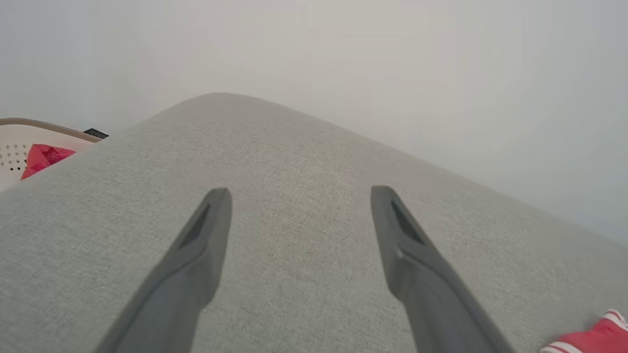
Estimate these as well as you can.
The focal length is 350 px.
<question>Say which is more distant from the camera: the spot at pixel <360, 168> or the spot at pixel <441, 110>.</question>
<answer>the spot at pixel <441, 110></answer>
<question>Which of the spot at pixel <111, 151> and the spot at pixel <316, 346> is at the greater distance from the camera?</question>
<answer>the spot at pixel <111, 151></answer>
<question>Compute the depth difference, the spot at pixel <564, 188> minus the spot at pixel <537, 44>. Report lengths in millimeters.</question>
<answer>128 mm</answer>
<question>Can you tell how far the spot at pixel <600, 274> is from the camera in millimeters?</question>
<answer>331 mm</answer>
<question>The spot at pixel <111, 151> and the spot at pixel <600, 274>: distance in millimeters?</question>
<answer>463 mm</answer>
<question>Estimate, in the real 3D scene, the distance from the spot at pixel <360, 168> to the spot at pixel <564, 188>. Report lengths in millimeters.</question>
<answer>505 mm</answer>
